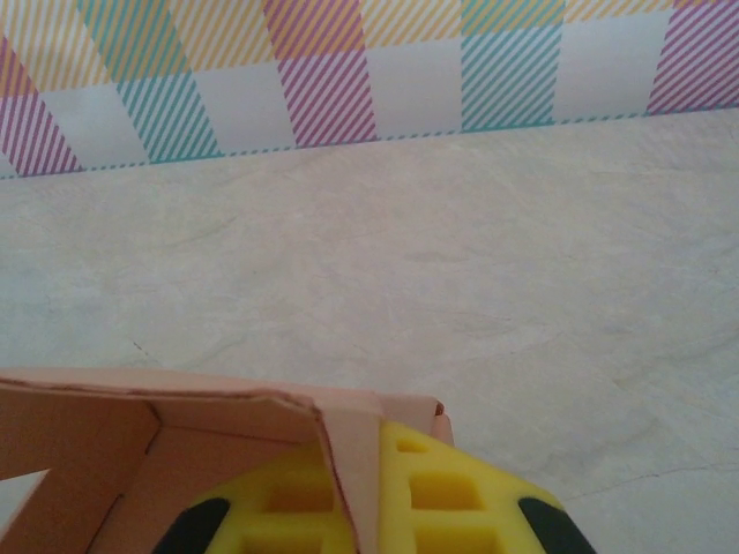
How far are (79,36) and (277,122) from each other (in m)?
0.201

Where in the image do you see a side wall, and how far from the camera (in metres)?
[359, 468], 0.071 metres

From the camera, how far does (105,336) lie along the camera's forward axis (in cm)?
29.0

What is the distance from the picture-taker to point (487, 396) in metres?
0.219

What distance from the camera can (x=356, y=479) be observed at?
0.223ft

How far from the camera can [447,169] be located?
15.30 inches

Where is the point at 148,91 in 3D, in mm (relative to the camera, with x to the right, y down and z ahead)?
(-221, -192, 462)

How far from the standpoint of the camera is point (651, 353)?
0.224 m

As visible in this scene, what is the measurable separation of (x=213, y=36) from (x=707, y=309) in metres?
0.446

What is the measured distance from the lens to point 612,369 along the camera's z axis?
220 millimetres

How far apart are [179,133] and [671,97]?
1.622 ft

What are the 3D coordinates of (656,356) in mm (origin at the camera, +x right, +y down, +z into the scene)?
(145, 38, 223)

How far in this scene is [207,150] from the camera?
1.639ft

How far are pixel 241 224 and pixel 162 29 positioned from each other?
0.217 meters

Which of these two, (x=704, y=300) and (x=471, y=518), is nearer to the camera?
(x=471, y=518)

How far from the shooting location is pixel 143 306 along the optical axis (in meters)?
0.308

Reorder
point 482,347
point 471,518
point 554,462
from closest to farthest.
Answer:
point 471,518
point 554,462
point 482,347

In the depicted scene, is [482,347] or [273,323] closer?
[482,347]
